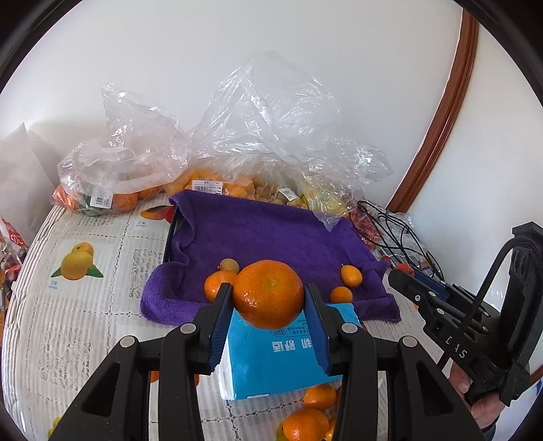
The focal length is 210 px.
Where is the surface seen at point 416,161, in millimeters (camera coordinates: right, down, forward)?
(516, -256, 559)

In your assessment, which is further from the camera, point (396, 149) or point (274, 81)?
point (396, 149)

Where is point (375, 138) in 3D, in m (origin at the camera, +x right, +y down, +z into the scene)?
(0.304, -0.274, 0.488)

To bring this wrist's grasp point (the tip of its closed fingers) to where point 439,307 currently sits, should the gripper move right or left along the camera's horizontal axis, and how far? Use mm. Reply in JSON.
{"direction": "right", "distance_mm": 127}

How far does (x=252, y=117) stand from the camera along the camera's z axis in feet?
0.61

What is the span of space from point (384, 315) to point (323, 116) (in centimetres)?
33.9

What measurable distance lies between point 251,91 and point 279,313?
19.8 cm

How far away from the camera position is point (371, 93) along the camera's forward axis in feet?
1.27

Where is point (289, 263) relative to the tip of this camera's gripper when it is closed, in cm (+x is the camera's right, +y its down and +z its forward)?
(3.4, 0.9, 19.2)

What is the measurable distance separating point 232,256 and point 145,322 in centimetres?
15.4

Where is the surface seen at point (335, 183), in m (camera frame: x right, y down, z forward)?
(0.106, -0.082, 0.309)

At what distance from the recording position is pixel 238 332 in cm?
16.1

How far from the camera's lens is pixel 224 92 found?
0.678 feet

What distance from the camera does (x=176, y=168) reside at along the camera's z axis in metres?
0.22

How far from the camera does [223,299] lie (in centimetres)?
9.6

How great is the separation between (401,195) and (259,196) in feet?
1.86

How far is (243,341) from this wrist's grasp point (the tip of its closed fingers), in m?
0.06

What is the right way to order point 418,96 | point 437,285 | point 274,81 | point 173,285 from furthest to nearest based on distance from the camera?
point 418,96 > point 274,81 > point 173,285 > point 437,285

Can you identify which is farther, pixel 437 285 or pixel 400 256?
pixel 400 256

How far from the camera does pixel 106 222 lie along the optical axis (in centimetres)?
25.6

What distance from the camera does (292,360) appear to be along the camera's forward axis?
0.15 metres

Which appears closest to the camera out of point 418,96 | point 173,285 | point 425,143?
point 173,285

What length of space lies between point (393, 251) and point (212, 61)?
1.817 feet

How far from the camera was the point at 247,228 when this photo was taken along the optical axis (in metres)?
0.35

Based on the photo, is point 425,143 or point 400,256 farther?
point 425,143

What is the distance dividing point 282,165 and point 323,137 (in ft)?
0.28

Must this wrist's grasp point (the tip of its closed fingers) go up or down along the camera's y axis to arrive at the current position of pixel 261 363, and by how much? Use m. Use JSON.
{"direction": "down", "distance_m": 0.069}
